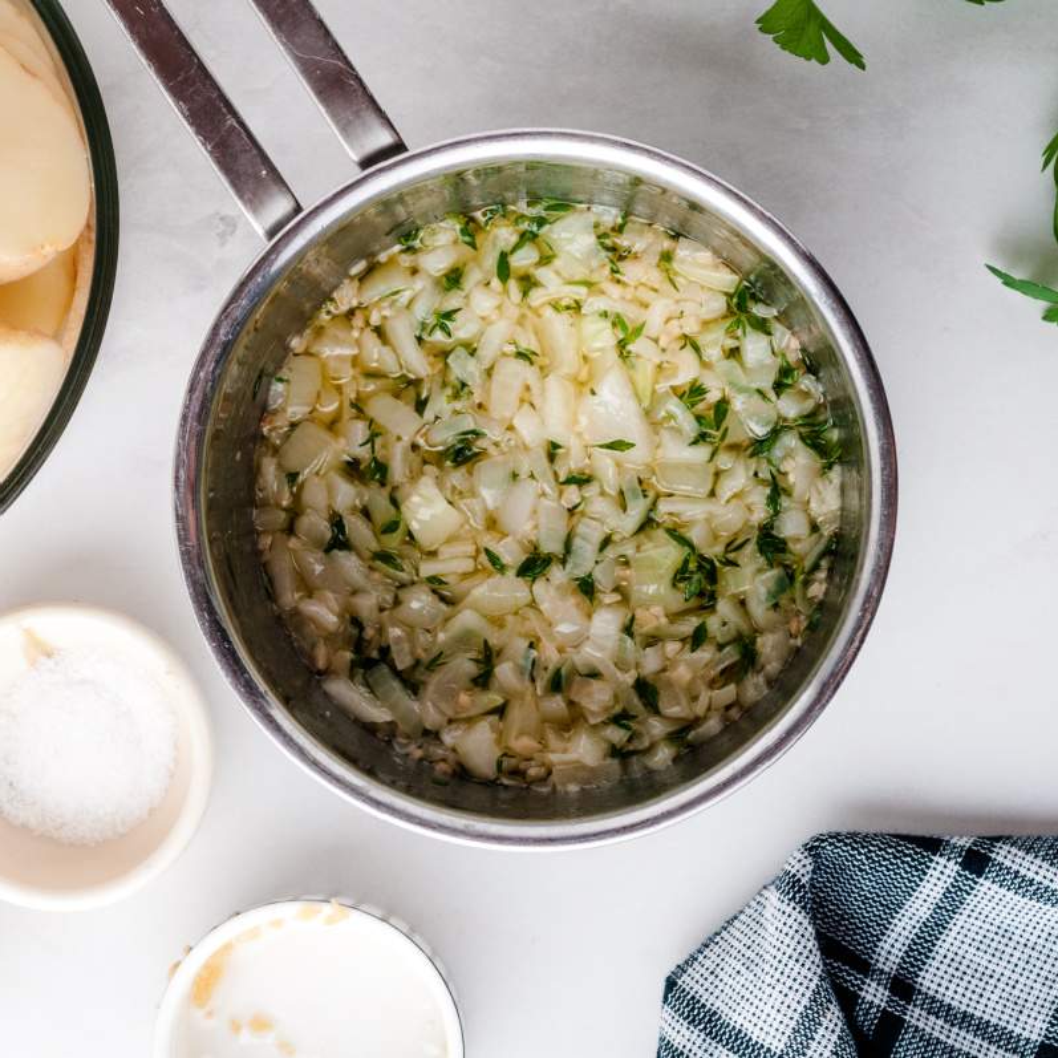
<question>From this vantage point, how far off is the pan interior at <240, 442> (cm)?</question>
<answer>49.6 centimetres</answer>
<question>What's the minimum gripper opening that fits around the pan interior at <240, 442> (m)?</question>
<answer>0.158 metres</answer>
